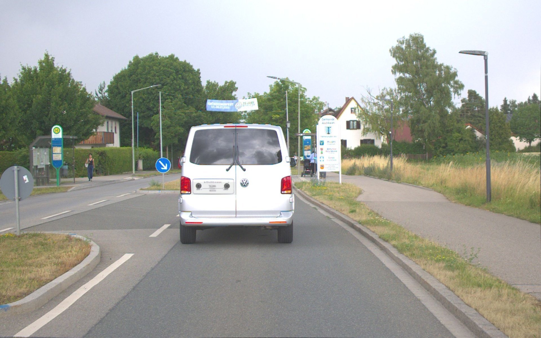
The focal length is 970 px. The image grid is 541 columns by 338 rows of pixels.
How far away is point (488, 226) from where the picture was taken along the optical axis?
63.7 ft

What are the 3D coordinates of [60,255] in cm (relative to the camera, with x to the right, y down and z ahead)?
(-293, 125, 1361)

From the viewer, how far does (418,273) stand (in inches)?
459

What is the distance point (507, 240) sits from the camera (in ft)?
53.7

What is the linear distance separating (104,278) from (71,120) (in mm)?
42523

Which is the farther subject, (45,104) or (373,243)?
(45,104)

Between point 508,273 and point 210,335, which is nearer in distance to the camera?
point 210,335

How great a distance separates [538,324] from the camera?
791 centimetres

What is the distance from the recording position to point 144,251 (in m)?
14.8

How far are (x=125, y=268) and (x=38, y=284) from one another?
7.12 feet

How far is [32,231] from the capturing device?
19.1m

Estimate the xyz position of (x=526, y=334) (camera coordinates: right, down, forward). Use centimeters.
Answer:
(205, 134, 769)

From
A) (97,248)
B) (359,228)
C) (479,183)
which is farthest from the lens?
(479,183)

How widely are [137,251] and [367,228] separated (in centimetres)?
516

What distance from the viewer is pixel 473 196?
95.8 feet

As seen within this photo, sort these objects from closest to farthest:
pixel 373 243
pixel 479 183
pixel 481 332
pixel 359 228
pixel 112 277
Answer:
pixel 481 332 → pixel 112 277 → pixel 373 243 → pixel 359 228 → pixel 479 183

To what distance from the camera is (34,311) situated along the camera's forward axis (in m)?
9.00

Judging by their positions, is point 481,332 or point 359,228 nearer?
point 481,332

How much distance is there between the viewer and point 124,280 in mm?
11550

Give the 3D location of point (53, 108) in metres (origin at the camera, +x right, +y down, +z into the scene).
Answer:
(-11.85, -3.13, 53.07)

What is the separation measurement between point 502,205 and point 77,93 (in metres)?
35.8

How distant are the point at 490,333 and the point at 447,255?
5.30 meters

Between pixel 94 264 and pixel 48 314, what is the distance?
10.4ft
